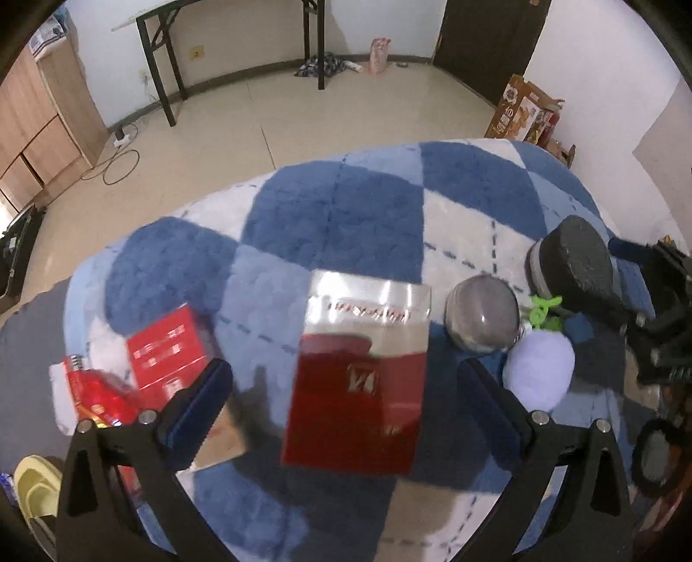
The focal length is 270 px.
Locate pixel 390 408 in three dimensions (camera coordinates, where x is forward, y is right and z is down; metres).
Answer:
(0.106, 0.019, 0.053)

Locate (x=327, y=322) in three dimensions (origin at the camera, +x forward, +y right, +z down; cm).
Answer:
(11.9, -0.8, 1.7)

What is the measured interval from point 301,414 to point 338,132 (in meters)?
1.051

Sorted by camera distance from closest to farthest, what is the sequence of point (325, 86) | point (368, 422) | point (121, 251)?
point (368, 422)
point (121, 251)
point (325, 86)

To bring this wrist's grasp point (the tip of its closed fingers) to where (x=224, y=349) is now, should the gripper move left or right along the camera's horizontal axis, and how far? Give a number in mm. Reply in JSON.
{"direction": "left", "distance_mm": 73}

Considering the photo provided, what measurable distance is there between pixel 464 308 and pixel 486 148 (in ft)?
0.687

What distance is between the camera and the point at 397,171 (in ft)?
0.692

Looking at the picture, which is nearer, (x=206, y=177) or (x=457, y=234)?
(x=457, y=234)

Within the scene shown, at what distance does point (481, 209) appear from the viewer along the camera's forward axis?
0.205 m

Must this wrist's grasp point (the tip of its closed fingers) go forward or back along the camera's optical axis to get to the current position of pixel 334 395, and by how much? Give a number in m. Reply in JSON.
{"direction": "back", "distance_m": 0.024}

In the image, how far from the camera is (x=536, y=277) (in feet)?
0.551

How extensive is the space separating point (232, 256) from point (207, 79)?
1616 millimetres

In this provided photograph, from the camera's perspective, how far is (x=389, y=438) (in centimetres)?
10.0

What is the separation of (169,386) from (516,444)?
0.156 metres

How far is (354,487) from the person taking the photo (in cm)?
13.3

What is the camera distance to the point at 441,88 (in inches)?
47.90

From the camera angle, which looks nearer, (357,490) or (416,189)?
(357,490)

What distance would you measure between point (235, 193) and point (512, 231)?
0.236 meters

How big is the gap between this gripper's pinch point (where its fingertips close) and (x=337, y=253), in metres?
0.075

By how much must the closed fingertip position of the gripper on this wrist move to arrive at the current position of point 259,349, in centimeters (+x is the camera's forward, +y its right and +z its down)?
(2.0, -5.1, 0.4)

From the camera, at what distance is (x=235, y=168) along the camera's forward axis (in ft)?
2.701

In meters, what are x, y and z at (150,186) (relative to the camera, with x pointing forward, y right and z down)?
(0.780, -0.748, -0.378)

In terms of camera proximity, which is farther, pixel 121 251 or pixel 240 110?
pixel 240 110

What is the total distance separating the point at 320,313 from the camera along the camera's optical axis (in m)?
0.120

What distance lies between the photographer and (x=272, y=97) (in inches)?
40.74

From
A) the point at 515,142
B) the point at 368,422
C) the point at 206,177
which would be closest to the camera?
the point at 368,422

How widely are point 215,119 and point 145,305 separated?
3.936 ft
